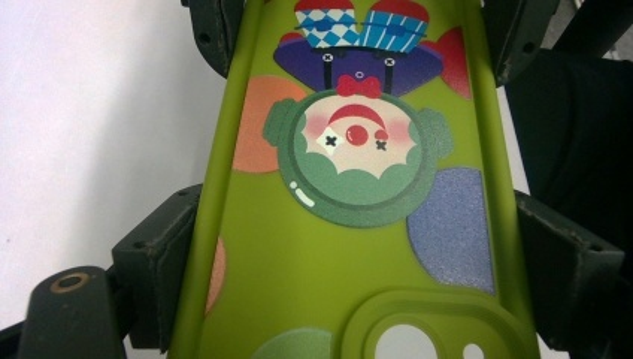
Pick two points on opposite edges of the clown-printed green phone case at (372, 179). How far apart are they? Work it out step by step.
Actual size: about 7.0 cm
Edges: (206, 179), (509, 179)
Size in pixels = 509 - 206 = 303 px
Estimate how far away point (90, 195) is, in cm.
15.9
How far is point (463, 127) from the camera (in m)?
0.081
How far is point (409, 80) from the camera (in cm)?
8.5
